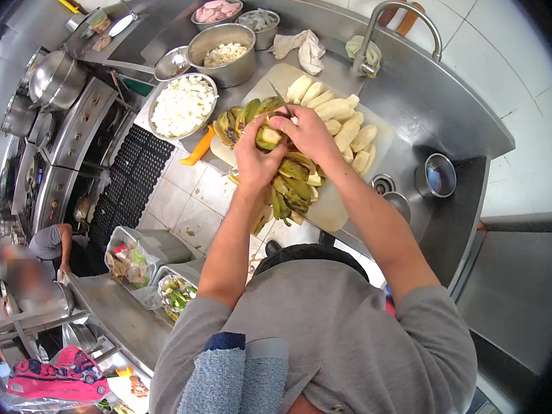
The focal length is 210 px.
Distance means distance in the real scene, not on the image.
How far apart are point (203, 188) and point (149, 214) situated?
1.598 ft

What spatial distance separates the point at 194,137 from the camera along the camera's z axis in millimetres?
537

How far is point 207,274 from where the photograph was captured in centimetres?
35.4

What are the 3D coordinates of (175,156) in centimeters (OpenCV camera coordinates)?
(-71.9, -36.7, 137.2)

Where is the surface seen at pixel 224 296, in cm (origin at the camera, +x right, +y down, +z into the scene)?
(-9.0, 16.0, 34.5)

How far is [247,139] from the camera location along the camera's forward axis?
0.341m

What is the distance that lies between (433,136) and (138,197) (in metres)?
1.860

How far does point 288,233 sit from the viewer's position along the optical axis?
4.266 feet

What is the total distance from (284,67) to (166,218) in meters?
1.277

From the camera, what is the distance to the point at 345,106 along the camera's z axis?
16.47 inches

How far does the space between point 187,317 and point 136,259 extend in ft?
2.797

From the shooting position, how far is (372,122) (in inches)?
19.45

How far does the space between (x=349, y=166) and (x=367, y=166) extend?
0.540 feet

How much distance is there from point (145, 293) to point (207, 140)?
838mm

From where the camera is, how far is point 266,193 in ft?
1.544

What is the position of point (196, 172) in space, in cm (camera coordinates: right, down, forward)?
(-54.4, -23.8, 138.2)

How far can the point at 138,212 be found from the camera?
1.373 m

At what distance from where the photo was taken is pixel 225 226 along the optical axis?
0.373 meters
